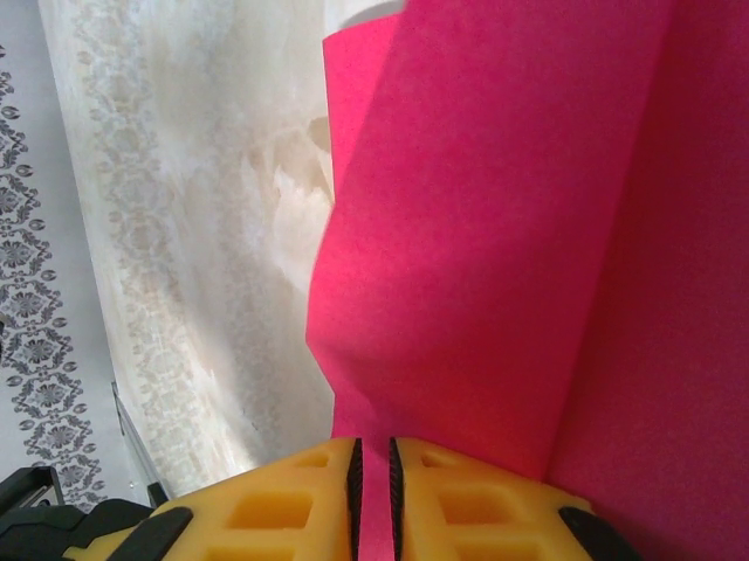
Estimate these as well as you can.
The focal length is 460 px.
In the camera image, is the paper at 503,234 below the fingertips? No.
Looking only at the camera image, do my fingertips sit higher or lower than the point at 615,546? Higher.
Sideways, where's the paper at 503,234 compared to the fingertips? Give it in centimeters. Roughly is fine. Right 2 cm.
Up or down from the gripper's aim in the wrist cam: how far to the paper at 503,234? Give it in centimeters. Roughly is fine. Up 5 cm.
